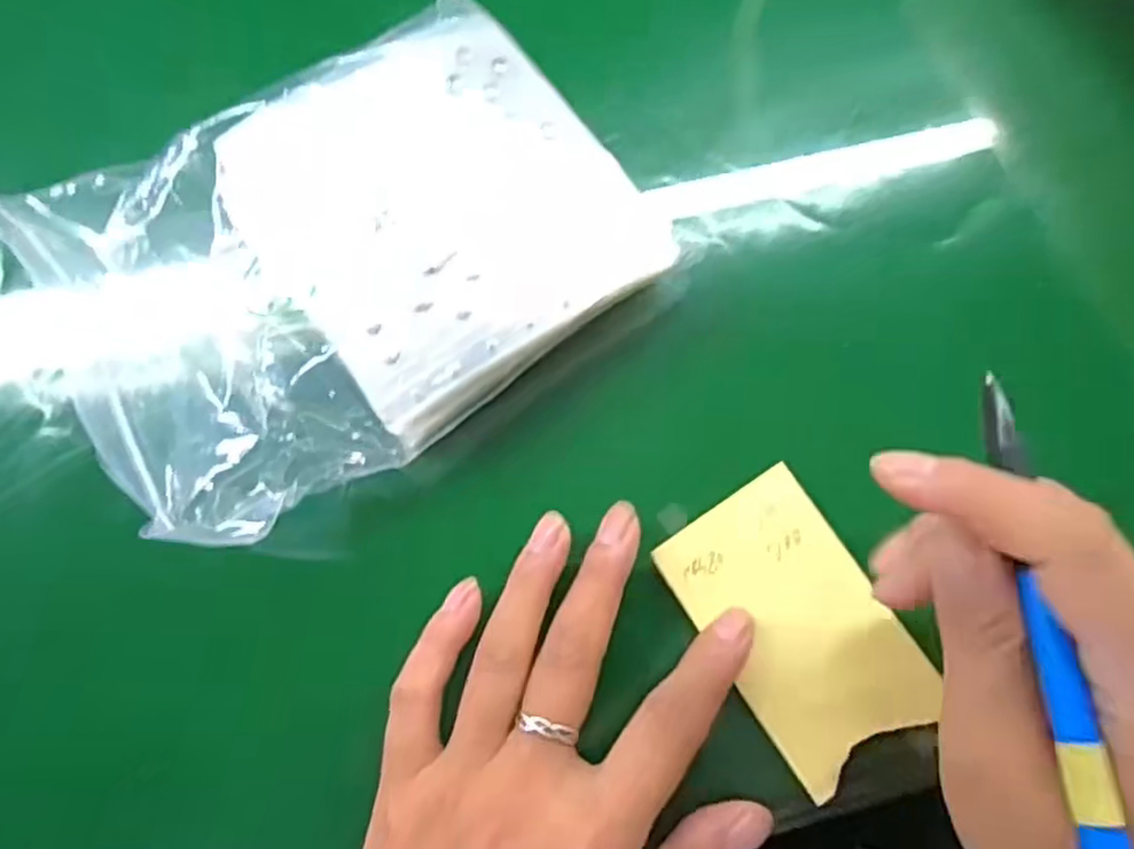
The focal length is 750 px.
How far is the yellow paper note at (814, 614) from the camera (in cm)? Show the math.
Endpoints: (760, 474), (934, 726)
Physical size ≈ 9.9 cm
Size in pixels = √((934 − 760)² + (726 − 474)²) = 306 px
Distance = focal length × physical size ÷ size in pixels = 750 × 9.9 ÷ 306 = 24.3 cm
